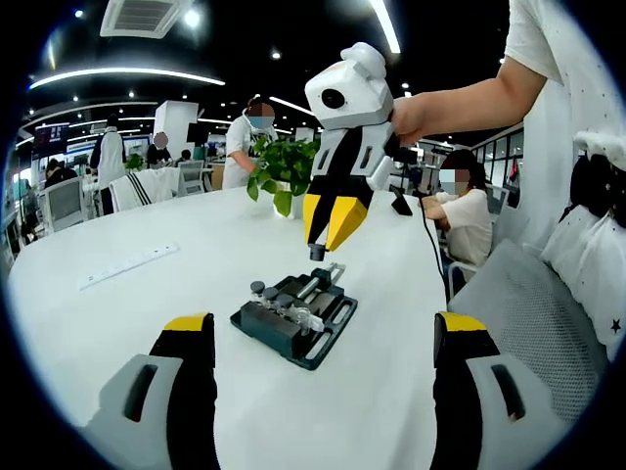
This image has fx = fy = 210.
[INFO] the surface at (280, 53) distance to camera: 2764mm
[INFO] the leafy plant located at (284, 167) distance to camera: 666mm
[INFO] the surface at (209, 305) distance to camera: 274mm
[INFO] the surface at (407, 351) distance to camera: 223mm
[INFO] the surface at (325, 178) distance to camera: 199mm
